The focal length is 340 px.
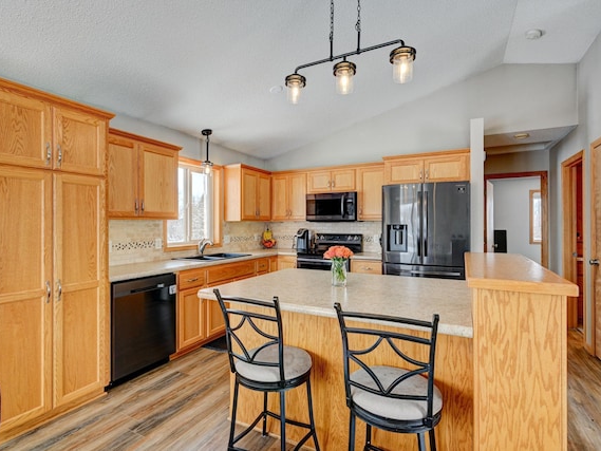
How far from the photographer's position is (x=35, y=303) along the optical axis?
209 cm

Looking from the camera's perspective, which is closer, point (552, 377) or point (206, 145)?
point (552, 377)

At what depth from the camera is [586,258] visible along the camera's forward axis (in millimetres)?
3413

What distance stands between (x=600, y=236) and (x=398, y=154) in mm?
2250

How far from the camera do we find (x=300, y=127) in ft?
14.8

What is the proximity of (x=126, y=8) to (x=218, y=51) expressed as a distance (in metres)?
0.72

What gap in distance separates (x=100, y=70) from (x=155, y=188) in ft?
3.69

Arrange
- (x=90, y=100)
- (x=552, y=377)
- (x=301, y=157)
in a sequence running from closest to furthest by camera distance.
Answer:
(x=552, y=377)
(x=90, y=100)
(x=301, y=157)

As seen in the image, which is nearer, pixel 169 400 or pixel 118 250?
pixel 169 400

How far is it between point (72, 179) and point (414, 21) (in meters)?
2.93

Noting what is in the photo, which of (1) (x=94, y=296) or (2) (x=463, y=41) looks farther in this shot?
(2) (x=463, y=41)

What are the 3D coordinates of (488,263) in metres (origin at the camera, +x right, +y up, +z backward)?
(0.89, -0.18, -1.61)

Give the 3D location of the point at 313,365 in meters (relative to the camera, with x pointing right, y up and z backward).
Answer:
(0.07, -0.80, -1.92)

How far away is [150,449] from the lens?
193 cm

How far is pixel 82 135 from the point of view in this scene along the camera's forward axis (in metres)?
2.33

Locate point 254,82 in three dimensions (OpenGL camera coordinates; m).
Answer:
(-0.44, 1.36, -3.20)

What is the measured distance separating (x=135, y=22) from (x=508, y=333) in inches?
105

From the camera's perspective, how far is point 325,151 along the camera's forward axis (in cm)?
504

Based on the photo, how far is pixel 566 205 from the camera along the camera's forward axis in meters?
4.10

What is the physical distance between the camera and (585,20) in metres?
2.91

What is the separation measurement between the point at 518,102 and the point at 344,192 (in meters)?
2.24

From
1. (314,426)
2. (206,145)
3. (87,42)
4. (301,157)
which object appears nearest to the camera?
(314,426)

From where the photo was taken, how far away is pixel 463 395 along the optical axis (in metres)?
1.56
